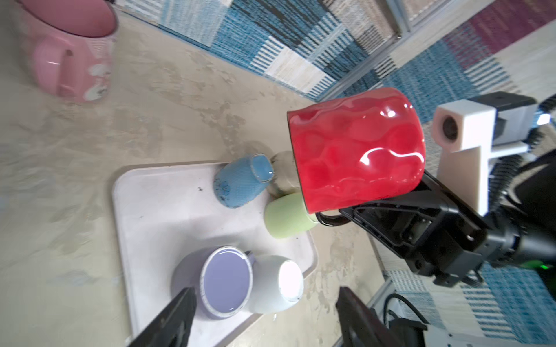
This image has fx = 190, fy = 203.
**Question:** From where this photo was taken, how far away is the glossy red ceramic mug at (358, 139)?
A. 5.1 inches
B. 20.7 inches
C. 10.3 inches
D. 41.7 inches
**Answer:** A.

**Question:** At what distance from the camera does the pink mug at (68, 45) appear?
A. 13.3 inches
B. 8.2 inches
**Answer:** B.

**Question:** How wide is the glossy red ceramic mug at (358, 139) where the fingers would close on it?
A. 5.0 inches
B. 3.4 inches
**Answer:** B.

